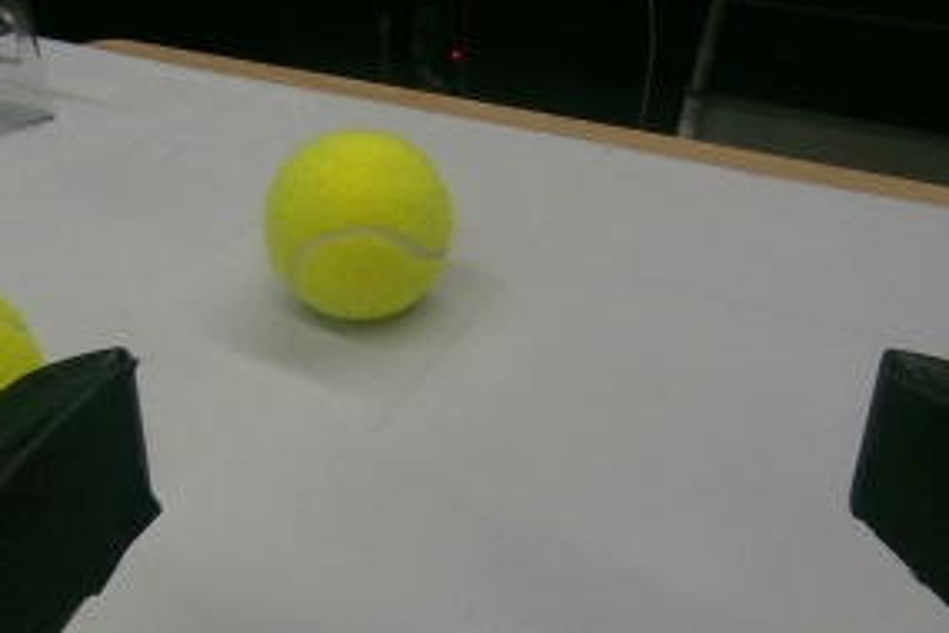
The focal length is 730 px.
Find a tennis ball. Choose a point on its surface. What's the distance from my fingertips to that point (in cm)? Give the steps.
Where the fingertips would meet: pixel (495, 408), depth ≈ 11.2 cm
Tennis ball: pixel (357, 194), depth ≈ 22.8 cm
Forward = object depth − fingertip depth = 22.8 − 11.2 = 11.6 cm
Right of the fingertips ≈ -3.4 cm
Down from the fingertips ≈ -5.9 cm
Total distance = √(forward² + right² + down²) = √(11.6² + (-3.4)² + (-5.9)²) = 13.5 cm
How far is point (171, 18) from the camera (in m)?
1.339
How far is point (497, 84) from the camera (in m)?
1.788
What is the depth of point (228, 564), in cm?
17.9
